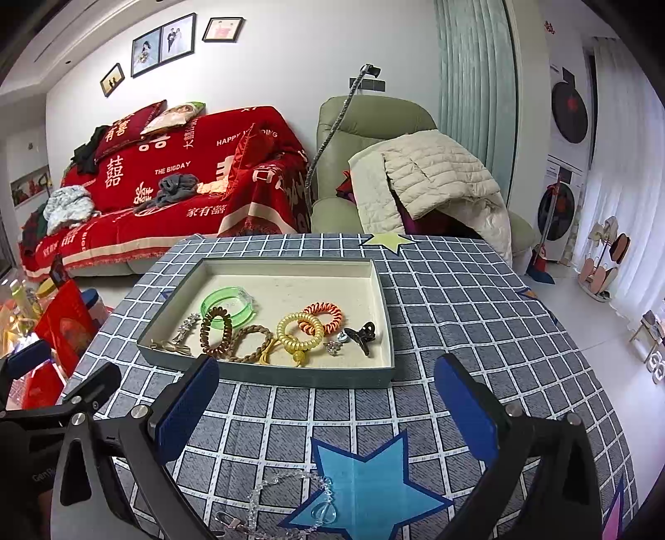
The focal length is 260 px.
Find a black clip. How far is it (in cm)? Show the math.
Position in the image: (365, 334)
Edge pixels: (356, 342), (374, 325)
Apparent size = √((374 − 356)² + (342 − 325)²) = 25 px
Physical size ≈ 2.8 cm
Depth = focal length × physical size ÷ apparent size = 260 × 2.8 ÷ 25 = 29.1 cm
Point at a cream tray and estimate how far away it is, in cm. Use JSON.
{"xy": [282, 285], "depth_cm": 39.2}
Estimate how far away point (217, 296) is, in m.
0.355
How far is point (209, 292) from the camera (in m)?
0.379
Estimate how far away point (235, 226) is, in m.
0.991
